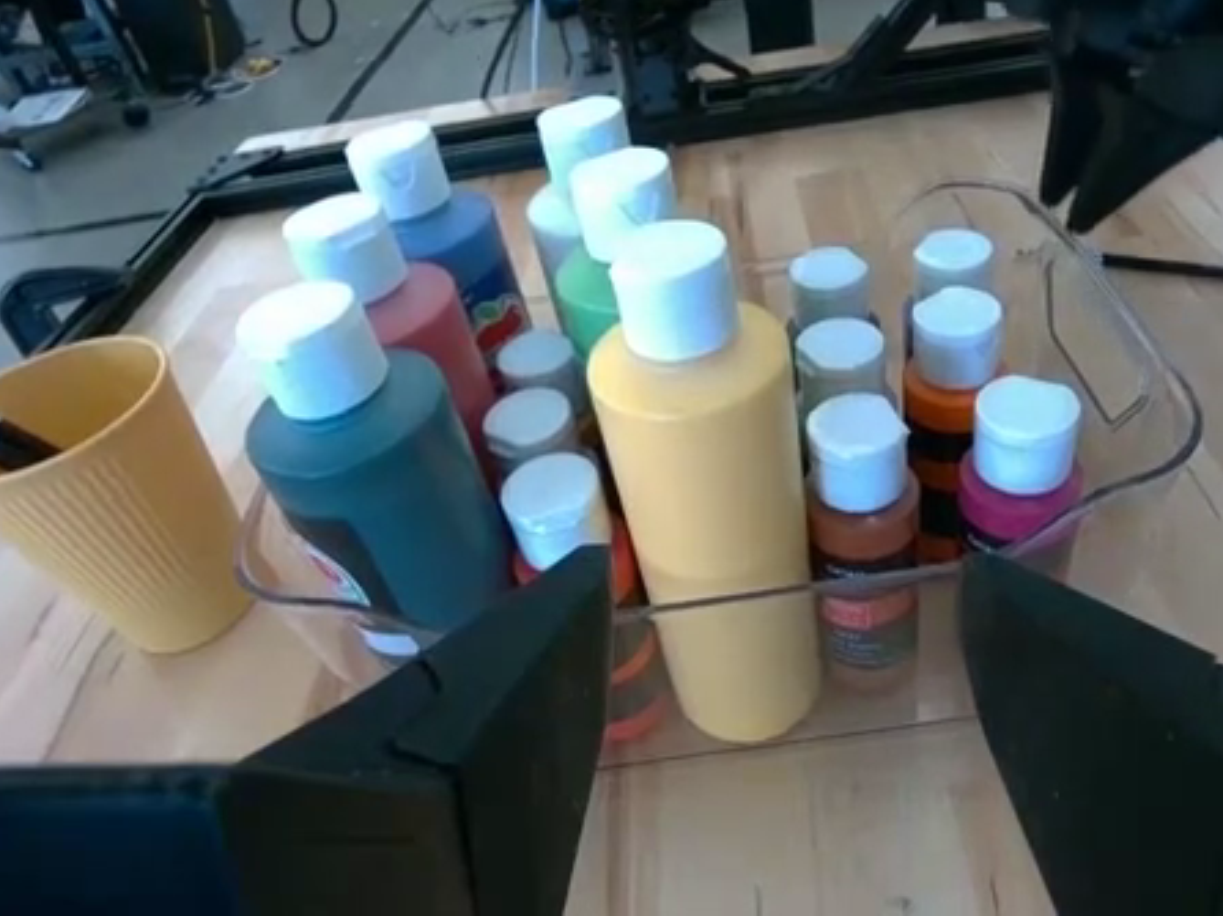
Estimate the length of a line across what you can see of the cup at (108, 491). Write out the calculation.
Actual size ≈ 7.7 cm
Endpoints: (47, 571), (183, 395)
Apparent size = √((183 - 47)² + (571 - 395)²) = 222 px
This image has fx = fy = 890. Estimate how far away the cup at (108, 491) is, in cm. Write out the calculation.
Distance = focal length · actual size / apparent size = 890 · 7.7 / 222 = 30.9 cm
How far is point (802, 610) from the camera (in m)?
0.233
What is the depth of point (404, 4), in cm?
443.8
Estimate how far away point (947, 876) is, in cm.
24.6
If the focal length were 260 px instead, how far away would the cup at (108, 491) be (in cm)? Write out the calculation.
Distance = focal length · actual size / apparent size = 260 · 7.7 / 222 = 9.0 cm
